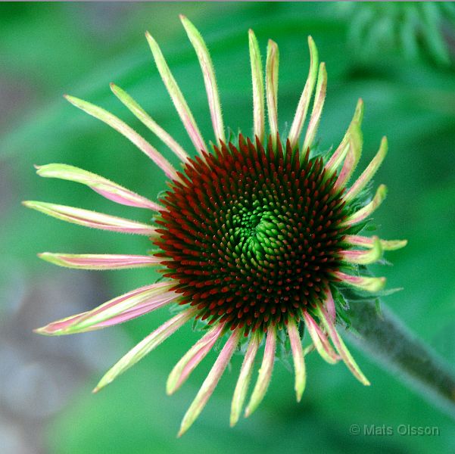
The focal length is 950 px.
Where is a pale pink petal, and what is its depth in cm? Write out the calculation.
Pixel: (113, 309)
Opposite edges: (42, 334), (173, 284)
Size in pixels = √((173 - 42)² + (334 - 284)²) = 140 px
Real size ≈ 1.9 cm
Distance = focal length · real size / size in pixels = 950 · 1.9 / 140 = 12.9 cm
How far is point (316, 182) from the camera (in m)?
0.13
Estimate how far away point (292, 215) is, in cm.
13.0
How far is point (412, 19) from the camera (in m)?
0.16
